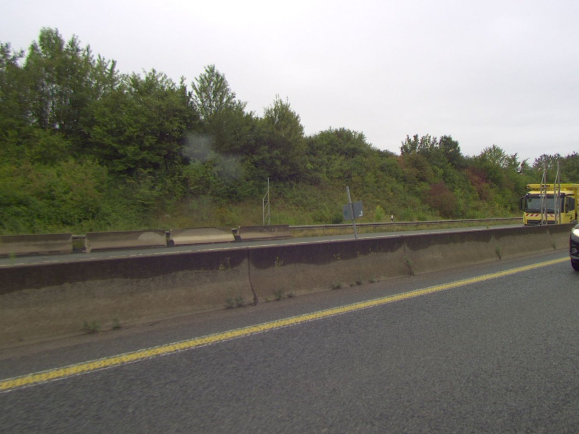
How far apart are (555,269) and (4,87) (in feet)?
104

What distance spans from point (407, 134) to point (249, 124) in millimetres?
29150

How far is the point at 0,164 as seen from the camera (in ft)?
88.2

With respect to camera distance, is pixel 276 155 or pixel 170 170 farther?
pixel 276 155

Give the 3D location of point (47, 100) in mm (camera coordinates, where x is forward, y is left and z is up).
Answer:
(31210, 17242, 7968)

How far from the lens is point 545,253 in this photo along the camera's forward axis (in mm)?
12804

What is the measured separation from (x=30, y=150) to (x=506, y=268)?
2866 centimetres

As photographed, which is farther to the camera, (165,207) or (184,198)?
(184,198)

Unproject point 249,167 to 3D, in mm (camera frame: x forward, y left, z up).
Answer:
(38219, 3435, 4147)

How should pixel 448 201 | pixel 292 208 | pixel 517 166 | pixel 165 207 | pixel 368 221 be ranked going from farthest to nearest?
pixel 517 166 → pixel 448 201 → pixel 292 208 → pixel 368 221 → pixel 165 207

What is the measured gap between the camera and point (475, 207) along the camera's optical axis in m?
56.9

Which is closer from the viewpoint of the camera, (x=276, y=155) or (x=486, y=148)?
(x=276, y=155)

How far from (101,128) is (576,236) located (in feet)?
94.9

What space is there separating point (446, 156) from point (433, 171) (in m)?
7.69

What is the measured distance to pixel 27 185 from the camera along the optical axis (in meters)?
25.5

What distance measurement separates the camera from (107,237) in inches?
862

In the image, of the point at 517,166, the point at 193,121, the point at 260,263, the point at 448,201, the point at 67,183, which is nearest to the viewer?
the point at 260,263

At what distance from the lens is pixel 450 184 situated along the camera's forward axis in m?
60.2

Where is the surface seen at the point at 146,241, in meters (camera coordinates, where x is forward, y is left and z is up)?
(23.02, 7.43, -1.21)

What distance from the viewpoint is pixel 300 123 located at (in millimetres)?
41873

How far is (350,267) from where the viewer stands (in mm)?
8128

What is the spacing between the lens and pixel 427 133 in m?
61.5

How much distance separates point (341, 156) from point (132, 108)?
25.0 meters
